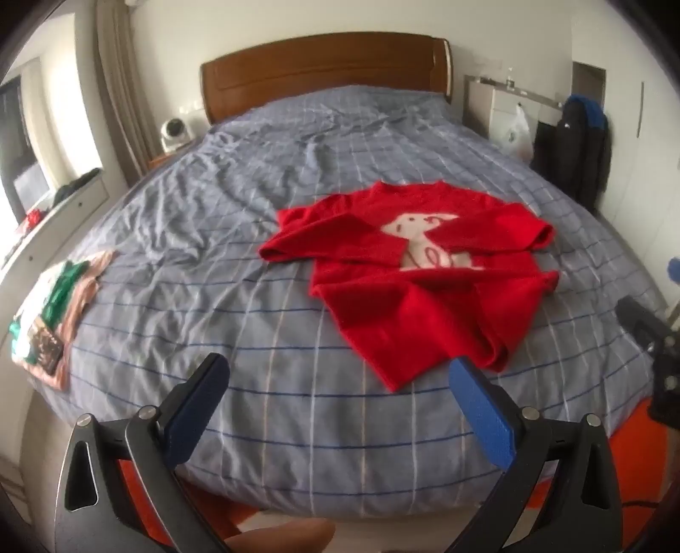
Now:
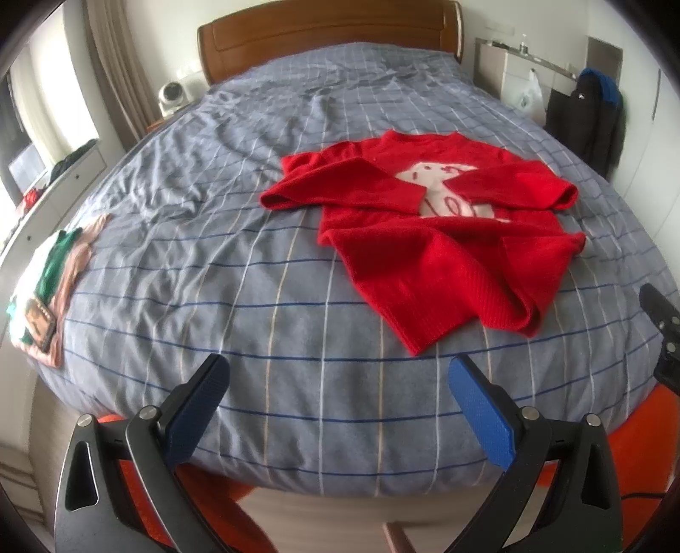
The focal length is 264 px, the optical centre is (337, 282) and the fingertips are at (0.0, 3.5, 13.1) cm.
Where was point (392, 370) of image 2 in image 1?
[373, 404]
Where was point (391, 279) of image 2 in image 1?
[372, 328]
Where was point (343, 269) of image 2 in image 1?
[331, 318]
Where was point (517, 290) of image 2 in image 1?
[486, 333]
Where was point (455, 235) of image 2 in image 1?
[430, 286]
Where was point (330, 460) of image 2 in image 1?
[320, 481]
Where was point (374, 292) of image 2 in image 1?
[358, 339]
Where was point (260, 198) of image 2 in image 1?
[259, 250]
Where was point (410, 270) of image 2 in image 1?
[389, 320]
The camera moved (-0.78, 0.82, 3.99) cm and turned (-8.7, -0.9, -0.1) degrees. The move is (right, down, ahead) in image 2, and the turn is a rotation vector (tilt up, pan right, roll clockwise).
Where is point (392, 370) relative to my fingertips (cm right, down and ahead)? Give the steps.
Match in image 1: (373, 404)
Lens distortion: small
Without the rotation = (373, 404) rotated by (8.7, 0.9, 0.1) degrees = (375, 358)
Shift in x = 375 - 392 = -17 px
Pixels from centre = 375 - 337 = 38 px
Depth = (focal length · move right - pixels from centre · move ahead) / shift = (264 · (-0.78) - 38 · 3.99) / (-17) = (-205.92 - 151.62) / (-17) = -357.54 / (-17) = 21.0 cm
Right of the camera ≈ 4.7 cm
Down from the camera ≈ 7.4 cm
Offset = (right, down, depth) - fingertips = (4.7, 7.4, 21.0) - (0.0, 3.5, 13.1) = (4.7, 3.9, 7.9) cm
Would closing now pinch that exact spot? no
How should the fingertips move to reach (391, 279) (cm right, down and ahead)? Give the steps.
Match in image 1: (372, 328)
Lens distortion: small
Without the rotation = (372, 328) rotated by (8.7, 0.9, 0.1) degrees = (376, 288)
Shift in x = 376 - 391 = -15 px
Pixels from centre = 376 - 337 = 39 px
Depth = (focal length · move right - pixels from centre · move ahead) / shift = (264 · (-0.78) - 39 · 3.99) / (-15) = (-205.92 - 155.61) / (-15) = -361.53 / (-15) = 24.1 cm
Right of the camera = (x - centre x) · depth / focal length = (391 - 337) · 24.1 / 264 = 4.9 cm
Down from the camera = (y - centre y) · depth / focal length = (279 - 282) · 24.1 / 264 = -0.3 cm
Offset = (right, down, depth) - fingertips = (4.9, -0.3, 24.1) - (0.0, 3.5, 13.1) = (4.9, -3.8, 11.0) cm
Would closing now pinch that exact spot? no
